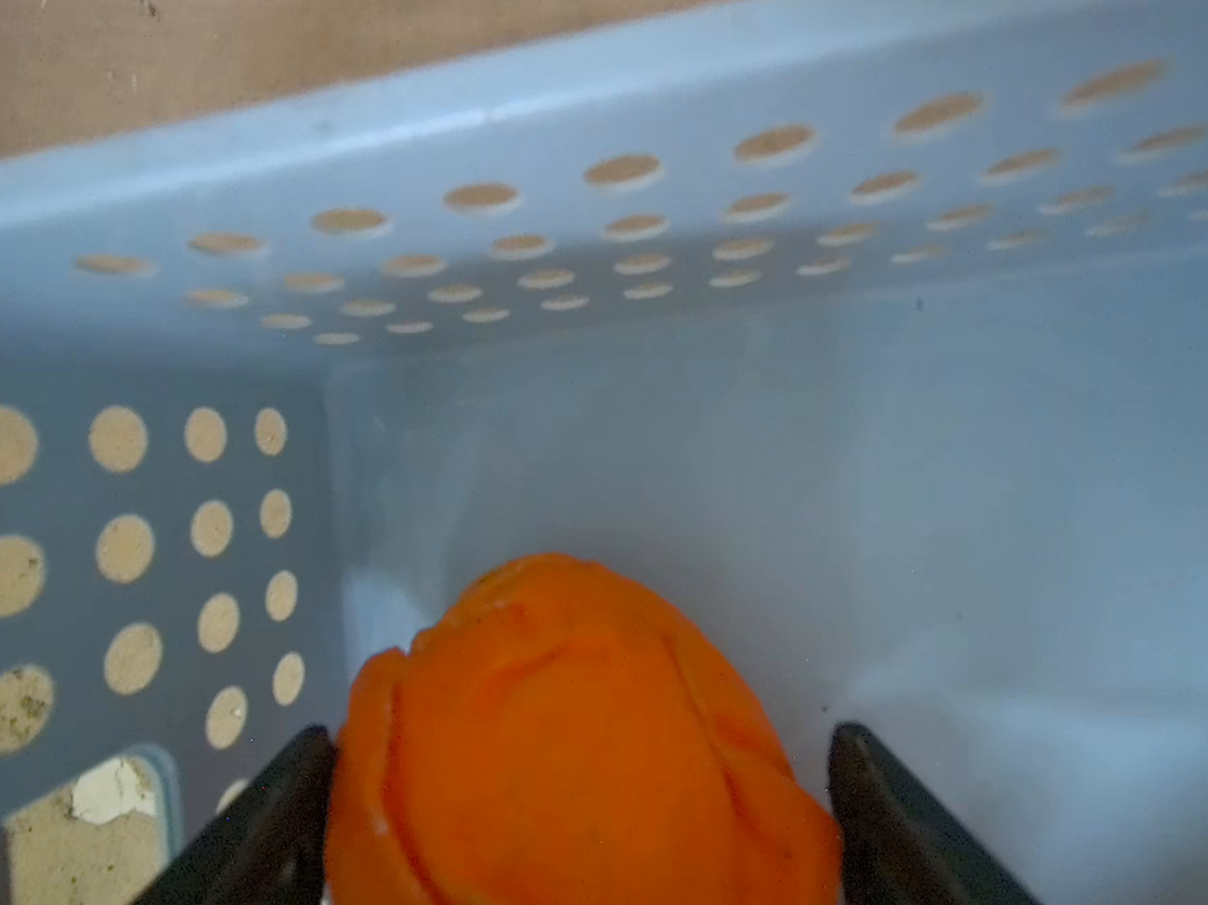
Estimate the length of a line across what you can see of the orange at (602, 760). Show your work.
Real span ≈ 6.1 cm
Edge pixels: (339, 760), (786, 760)
Span in pixels = 786 − 339 = 447 px
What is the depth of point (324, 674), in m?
0.13
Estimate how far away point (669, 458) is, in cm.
13.2
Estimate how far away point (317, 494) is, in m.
0.13
